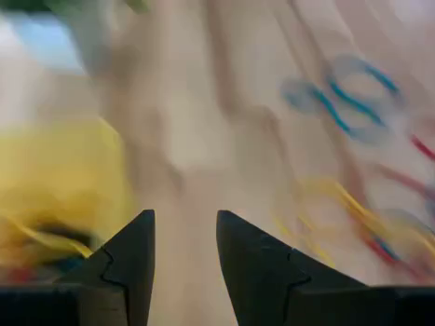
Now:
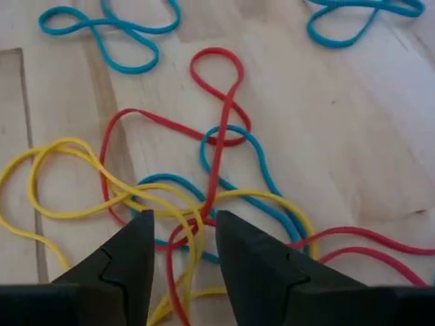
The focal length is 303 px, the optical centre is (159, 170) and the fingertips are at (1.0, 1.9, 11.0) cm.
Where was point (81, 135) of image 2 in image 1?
[332, 175]
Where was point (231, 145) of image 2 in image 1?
out of view
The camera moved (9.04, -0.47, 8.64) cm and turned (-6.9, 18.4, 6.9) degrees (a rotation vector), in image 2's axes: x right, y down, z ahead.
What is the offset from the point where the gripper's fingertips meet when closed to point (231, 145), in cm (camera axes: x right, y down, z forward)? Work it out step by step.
Same point in image 1: out of view, so can't triangulate
Depth by eye ≈ 14.3 cm
Right of the camera = (x - centre x) × depth / focal length = (231 - 159) × 14.3 / 303 = 3.4 cm
Down from the camera = (y - centre y) × depth / focal length = (145 - 170) × 14.3 / 303 = -1.2 cm
From the fingertips = (right, down, depth) - fingertips = (3.4, -1.2, 14.3) - (1.0, 1.9, 11.0) = (2.4, -3.1, 3.3) cm
Between the fingers? no
